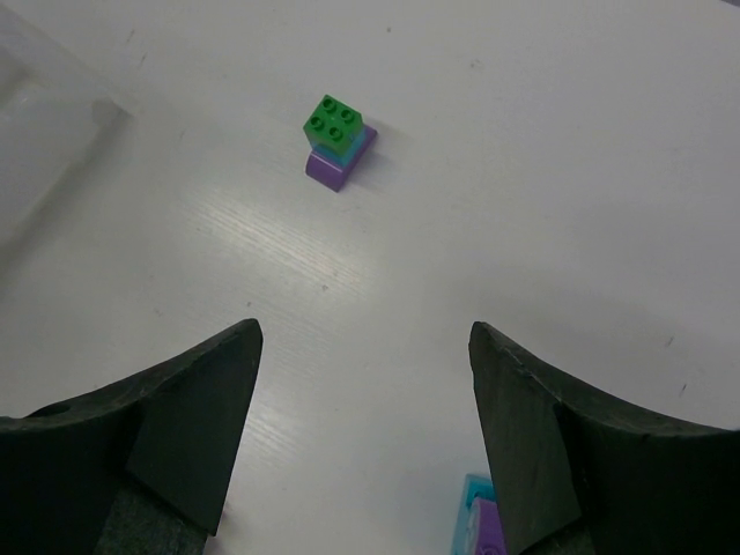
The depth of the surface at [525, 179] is 37.1cm.
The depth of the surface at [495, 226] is 36.6cm.
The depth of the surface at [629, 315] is 34.9cm.
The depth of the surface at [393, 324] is 35.9cm.
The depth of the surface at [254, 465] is 34.8cm.
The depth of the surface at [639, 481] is 5.3cm.
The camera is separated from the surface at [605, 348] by 34.6cm.
